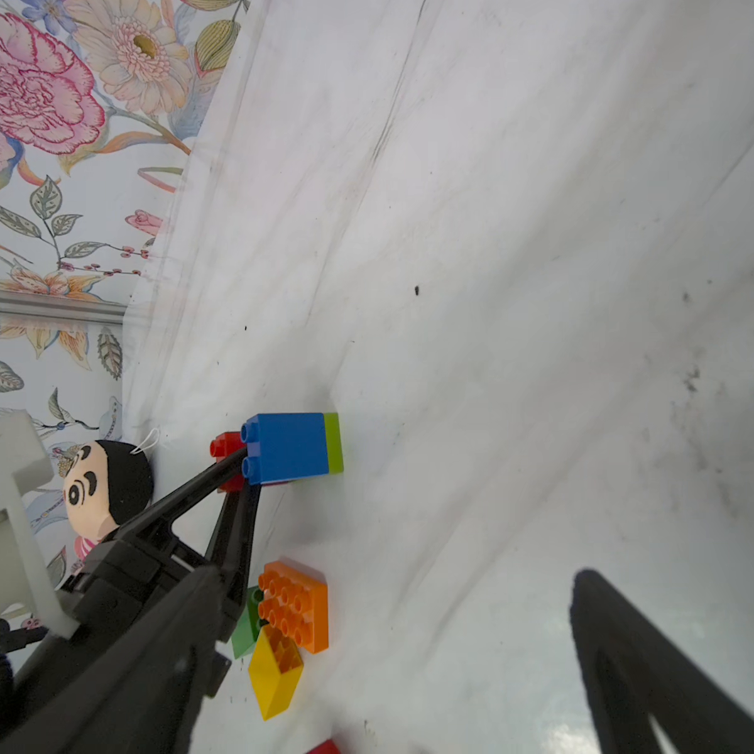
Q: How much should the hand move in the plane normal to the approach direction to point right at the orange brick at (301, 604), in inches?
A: left: 2.1 inches, down: 5.0 inches
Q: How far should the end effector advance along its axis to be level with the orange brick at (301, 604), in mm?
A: 89 millimetres
